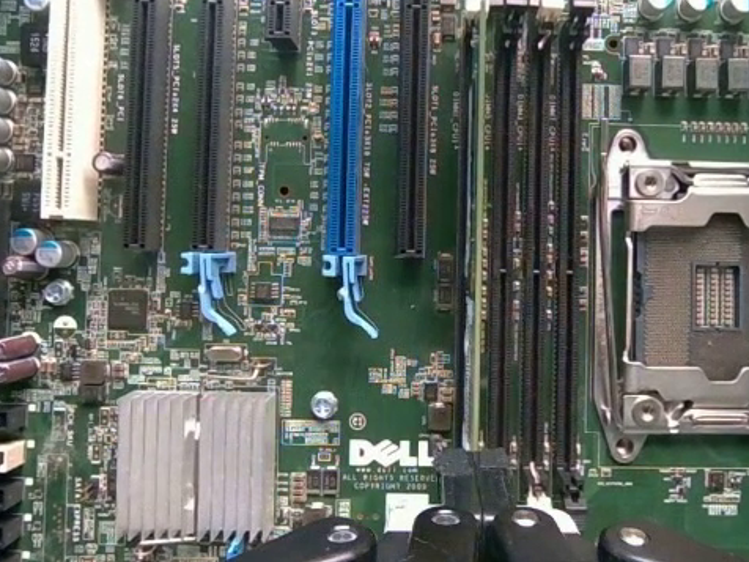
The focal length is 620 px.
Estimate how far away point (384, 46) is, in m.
0.20
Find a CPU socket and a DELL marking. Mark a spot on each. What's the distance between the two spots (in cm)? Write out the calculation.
CPU socket: at (715, 296), depth: about 19.3 cm
DELL marking: at (389, 455), depth: about 19.1 cm
Difference across the image: about 11.3 cm
Depth difference = 19.3 - 19.1 = 0.2 cm
Distance = sqrt(difference across the image^2 + depth difference^2) = sqrt(11.3^2 + 0.2^2) = 11.3 cm
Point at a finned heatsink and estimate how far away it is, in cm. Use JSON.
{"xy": [194, 465], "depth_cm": 18.2}
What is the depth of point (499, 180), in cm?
19.3
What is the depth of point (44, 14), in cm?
18.9
